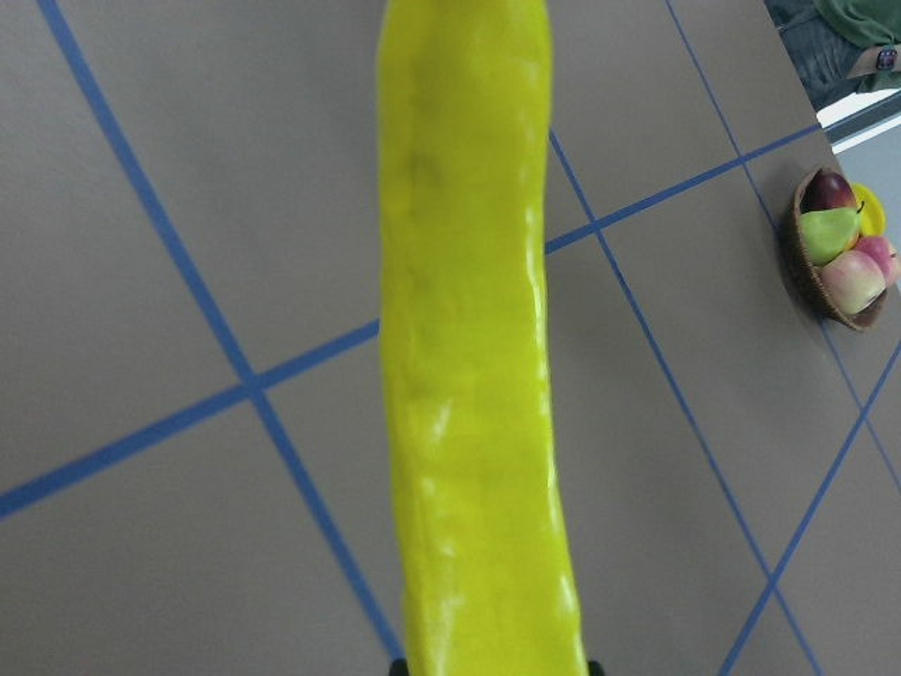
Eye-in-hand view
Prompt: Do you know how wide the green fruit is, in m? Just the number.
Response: 0.072

